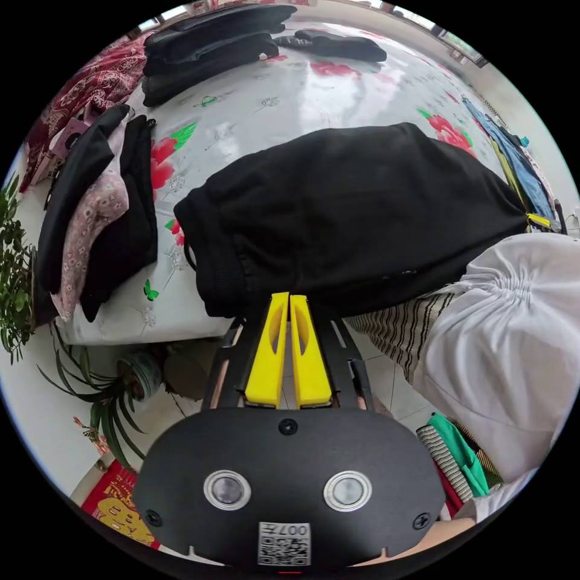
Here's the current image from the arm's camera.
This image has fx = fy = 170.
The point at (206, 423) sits 44 mm from the camera.
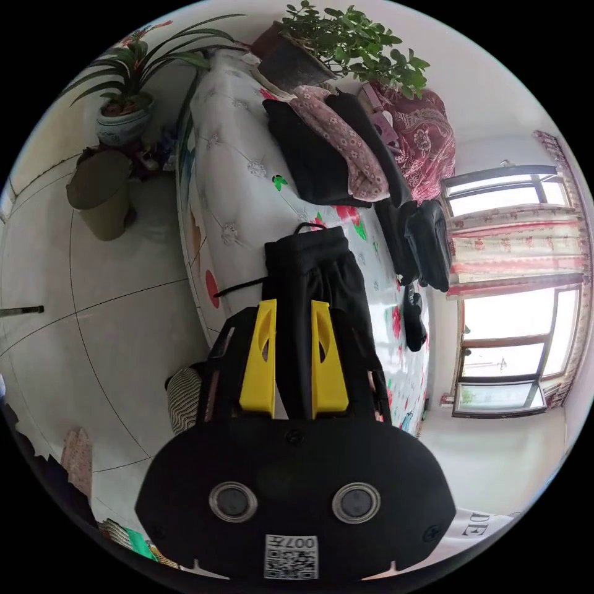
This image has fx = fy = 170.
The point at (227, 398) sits 61 mm from the camera.
